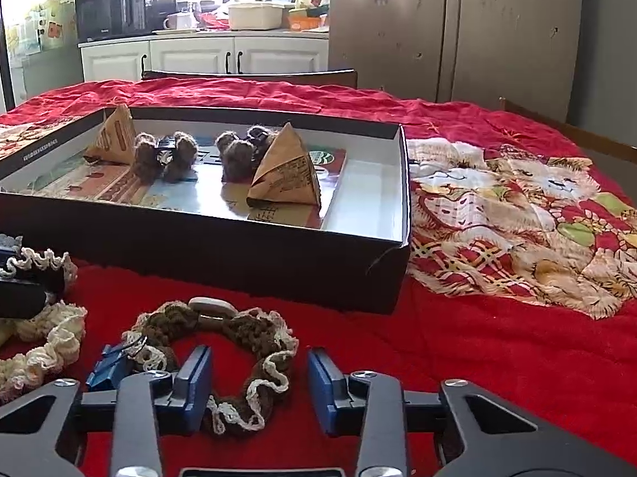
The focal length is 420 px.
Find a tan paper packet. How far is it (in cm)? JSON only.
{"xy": [286, 176], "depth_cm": 27.4}
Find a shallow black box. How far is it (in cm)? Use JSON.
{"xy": [349, 264], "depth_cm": 19.1}
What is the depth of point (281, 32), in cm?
165.9
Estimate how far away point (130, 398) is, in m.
0.081
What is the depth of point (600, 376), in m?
0.152
